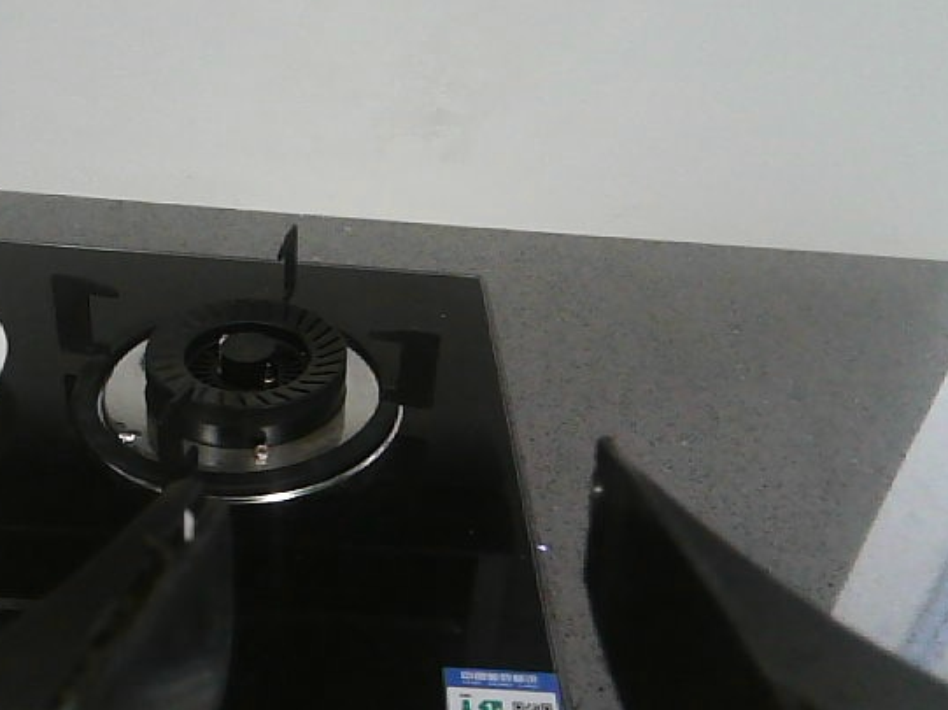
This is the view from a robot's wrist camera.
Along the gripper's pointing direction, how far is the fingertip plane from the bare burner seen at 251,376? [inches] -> 12.5
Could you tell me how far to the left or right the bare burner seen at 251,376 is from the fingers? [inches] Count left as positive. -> +3.0
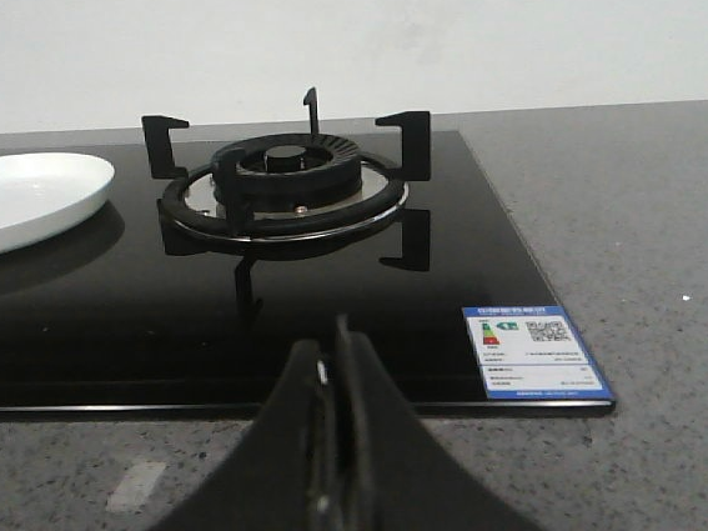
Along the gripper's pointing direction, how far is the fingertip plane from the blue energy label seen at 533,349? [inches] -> 4.7
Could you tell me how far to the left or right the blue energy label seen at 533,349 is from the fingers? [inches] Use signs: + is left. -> -3.4
